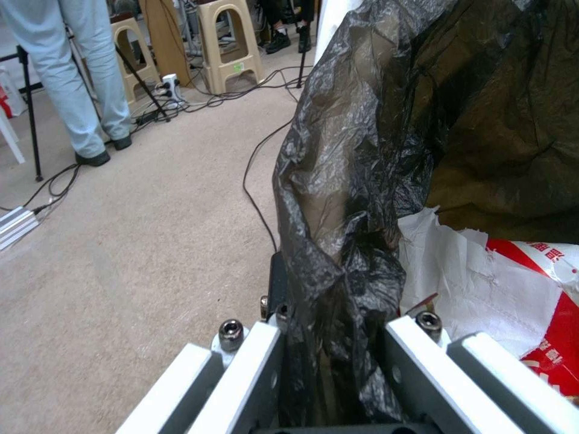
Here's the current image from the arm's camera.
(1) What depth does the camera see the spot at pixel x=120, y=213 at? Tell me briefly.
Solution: The camera sees the spot at pixel x=120, y=213 at a depth of 106.5 centimetres.
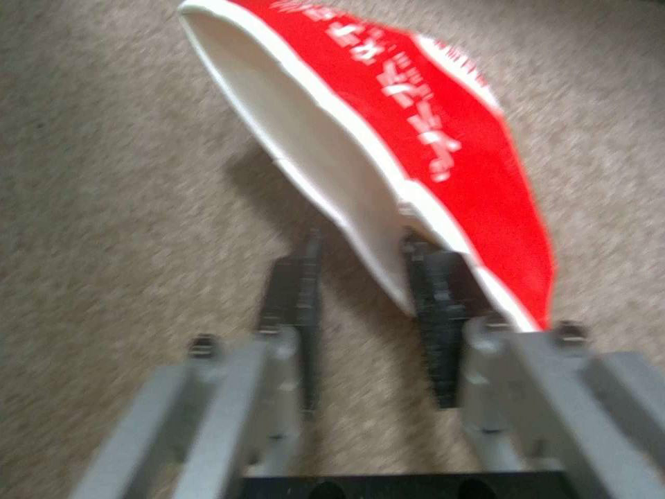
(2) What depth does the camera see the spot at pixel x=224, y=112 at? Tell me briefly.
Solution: The camera sees the spot at pixel x=224, y=112 at a depth of 20.1 centimetres.
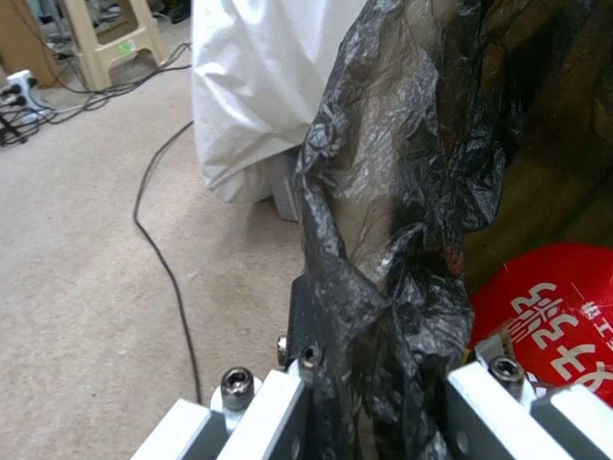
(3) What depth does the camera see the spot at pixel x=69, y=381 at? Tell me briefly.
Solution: The camera sees the spot at pixel x=69, y=381 at a depth of 69.4 centimetres.
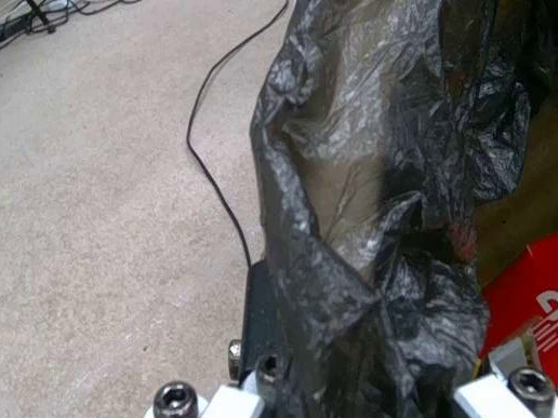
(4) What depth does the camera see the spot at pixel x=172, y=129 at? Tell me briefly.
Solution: The camera sees the spot at pixel x=172, y=129 at a depth of 108.8 centimetres.
